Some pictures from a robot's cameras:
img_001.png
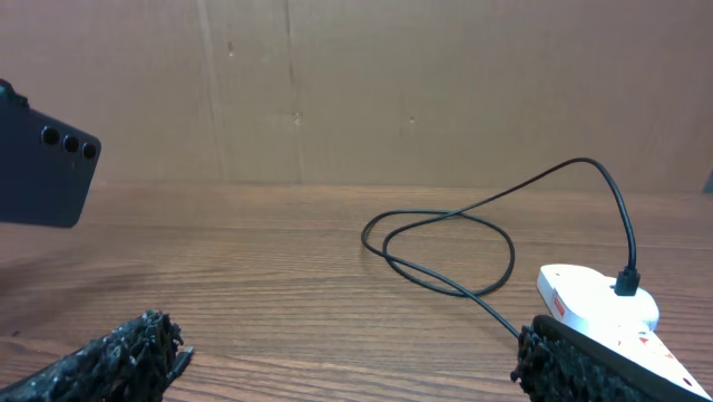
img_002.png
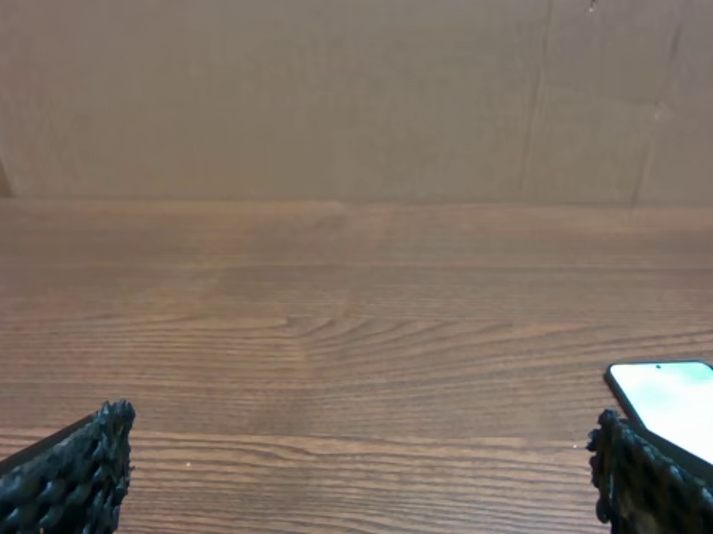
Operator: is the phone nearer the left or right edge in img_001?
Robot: left
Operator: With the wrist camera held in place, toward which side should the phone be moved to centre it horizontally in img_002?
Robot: left
